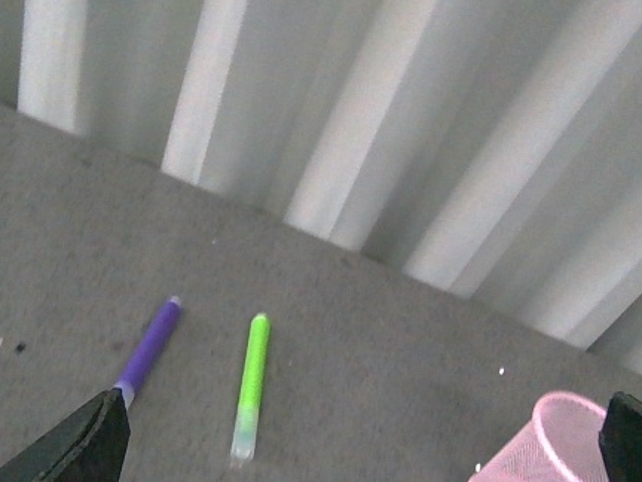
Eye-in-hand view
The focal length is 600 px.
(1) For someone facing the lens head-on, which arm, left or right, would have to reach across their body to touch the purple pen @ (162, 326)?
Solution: left
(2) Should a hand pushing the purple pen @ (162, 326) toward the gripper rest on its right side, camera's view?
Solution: no
